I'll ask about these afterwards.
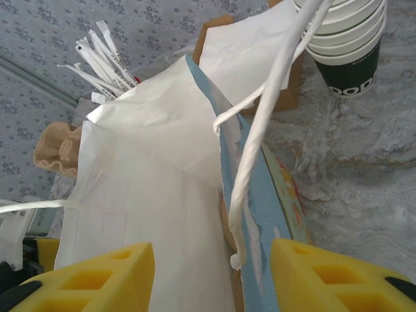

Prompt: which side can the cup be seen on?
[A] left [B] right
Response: B

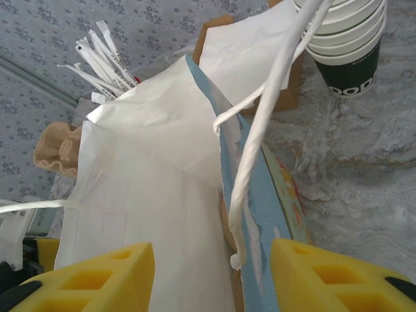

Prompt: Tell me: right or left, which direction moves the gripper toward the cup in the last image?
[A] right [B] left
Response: A

